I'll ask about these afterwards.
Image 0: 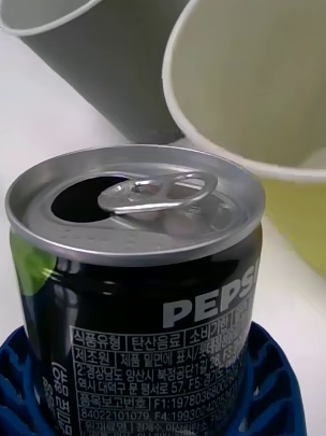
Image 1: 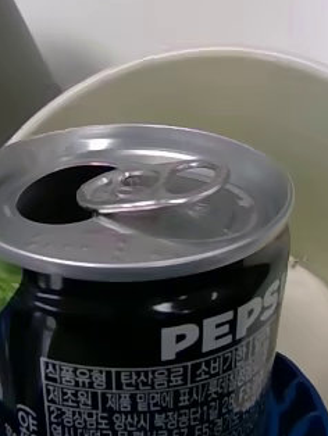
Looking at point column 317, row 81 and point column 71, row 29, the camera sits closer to point column 317, row 81.
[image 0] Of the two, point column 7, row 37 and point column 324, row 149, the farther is point column 7, row 37.
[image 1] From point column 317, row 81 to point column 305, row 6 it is 30.1cm.
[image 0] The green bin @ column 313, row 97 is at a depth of 37.3cm.
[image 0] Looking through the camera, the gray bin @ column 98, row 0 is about 32.6cm away.
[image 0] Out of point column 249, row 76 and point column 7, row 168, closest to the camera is point column 249, row 76.
